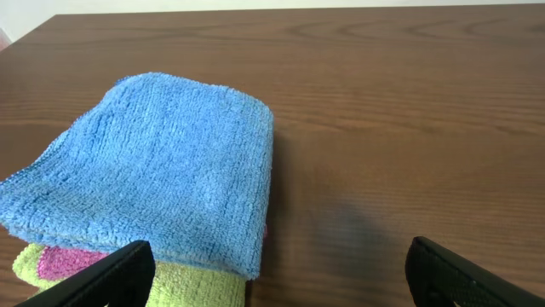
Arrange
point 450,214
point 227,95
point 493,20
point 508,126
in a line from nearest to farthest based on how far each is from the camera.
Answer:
point 227,95
point 450,214
point 508,126
point 493,20

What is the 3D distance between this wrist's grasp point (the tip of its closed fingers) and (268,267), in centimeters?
12.9

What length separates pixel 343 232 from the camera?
228 mm

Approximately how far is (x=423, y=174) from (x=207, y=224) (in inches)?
8.31

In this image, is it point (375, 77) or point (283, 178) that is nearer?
point (283, 178)

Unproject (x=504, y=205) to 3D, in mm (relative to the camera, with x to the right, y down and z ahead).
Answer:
(198, 44, 235)

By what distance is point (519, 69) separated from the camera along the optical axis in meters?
0.37

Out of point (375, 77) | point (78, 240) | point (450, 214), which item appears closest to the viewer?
point (78, 240)

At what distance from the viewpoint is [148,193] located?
0.16m

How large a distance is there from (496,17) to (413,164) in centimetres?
40.3

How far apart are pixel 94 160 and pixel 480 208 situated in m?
0.30

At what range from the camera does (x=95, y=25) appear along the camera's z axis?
55.3 centimetres

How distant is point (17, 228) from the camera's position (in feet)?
0.46

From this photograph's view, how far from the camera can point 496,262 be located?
0.20 metres

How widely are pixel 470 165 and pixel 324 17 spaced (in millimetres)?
372

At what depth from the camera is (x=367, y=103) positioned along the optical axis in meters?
0.34

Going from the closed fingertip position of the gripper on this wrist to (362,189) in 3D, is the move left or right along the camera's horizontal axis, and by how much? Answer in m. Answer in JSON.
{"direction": "right", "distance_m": 0.082}

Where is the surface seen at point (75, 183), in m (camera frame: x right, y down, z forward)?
(-0.111, 0.016, 0.153)

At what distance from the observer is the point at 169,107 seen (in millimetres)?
191

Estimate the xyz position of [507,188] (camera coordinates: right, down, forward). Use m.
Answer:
(0.210, 0.030, 0.247)

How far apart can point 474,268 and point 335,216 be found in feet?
0.56

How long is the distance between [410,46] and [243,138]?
36.5 cm

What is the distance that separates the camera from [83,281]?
65mm

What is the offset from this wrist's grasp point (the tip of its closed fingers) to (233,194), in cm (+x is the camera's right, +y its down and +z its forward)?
(-2.4, -1.0, 7.0)

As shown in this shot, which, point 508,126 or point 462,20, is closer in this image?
point 508,126

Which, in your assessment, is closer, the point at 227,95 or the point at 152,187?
the point at 152,187

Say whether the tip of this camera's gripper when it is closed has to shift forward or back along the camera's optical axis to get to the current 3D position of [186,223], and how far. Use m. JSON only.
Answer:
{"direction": "forward", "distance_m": 0.055}
